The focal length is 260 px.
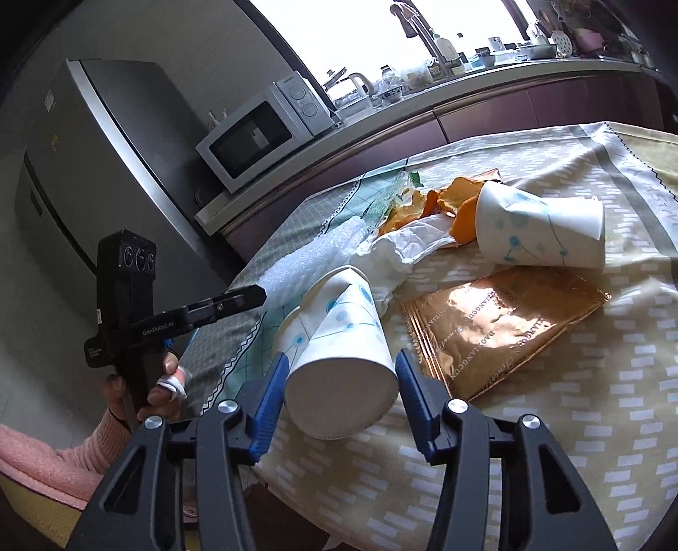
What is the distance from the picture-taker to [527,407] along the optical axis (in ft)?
0.280

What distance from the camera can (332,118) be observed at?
0.729 m

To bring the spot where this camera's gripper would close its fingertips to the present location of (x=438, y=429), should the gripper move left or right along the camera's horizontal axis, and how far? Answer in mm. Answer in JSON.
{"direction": "right", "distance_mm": 28}

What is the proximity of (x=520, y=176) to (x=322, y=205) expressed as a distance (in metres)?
0.319

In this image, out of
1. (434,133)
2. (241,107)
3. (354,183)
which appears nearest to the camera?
(354,183)

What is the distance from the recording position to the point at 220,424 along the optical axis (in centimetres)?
6.6

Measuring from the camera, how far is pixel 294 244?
0.369 metres

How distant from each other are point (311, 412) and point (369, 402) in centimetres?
2.5

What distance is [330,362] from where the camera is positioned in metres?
0.095

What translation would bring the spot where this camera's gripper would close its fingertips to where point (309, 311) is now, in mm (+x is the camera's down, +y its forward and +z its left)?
(-26, 26, 20)

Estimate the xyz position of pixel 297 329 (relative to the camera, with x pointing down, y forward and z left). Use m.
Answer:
(0.021, 0.154, 0.026)

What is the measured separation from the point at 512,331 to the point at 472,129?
69.5 centimetres

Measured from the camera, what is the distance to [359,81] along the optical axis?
81.9 cm

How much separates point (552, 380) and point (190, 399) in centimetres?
31.7

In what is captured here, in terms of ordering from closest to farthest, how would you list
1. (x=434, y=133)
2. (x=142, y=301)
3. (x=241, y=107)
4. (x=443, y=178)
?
1. (x=142, y=301)
2. (x=443, y=178)
3. (x=434, y=133)
4. (x=241, y=107)

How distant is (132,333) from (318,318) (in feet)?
0.464

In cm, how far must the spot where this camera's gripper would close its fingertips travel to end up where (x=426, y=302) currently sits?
7.1

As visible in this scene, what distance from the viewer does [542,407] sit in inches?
3.20

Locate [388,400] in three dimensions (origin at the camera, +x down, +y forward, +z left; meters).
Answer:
(0.045, 0.101, -0.020)

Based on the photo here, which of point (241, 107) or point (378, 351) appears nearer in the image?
point (378, 351)

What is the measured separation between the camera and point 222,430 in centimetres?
6.3

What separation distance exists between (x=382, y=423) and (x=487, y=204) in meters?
0.132

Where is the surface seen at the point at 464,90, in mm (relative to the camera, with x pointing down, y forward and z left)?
(-533, 467, -326)

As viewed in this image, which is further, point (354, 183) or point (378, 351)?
point (354, 183)

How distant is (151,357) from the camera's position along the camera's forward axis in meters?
0.178

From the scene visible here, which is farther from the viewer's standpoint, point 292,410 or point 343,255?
point 343,255

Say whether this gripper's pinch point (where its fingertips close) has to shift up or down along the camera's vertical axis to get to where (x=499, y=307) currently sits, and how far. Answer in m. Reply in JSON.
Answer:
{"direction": "up", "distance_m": 0.029}
